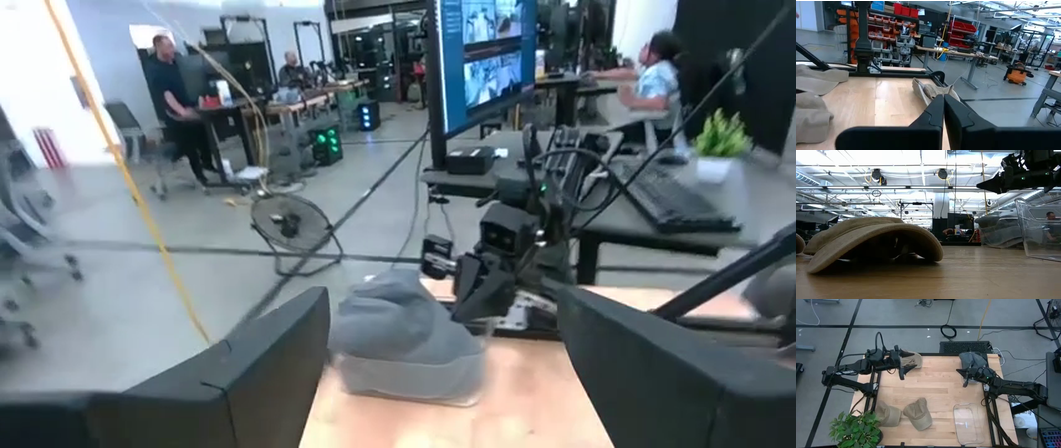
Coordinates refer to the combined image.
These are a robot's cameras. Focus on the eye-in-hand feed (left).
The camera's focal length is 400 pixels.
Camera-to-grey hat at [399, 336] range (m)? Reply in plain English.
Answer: Approximately 0.58 meters.
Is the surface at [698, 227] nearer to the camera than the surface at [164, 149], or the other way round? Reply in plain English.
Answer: The surface at [698, 227] is closer.
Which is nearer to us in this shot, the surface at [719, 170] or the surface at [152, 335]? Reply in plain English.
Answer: Should be the surface at [719, 170].
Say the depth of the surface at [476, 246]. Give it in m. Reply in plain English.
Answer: Maybe 0.49 meters.
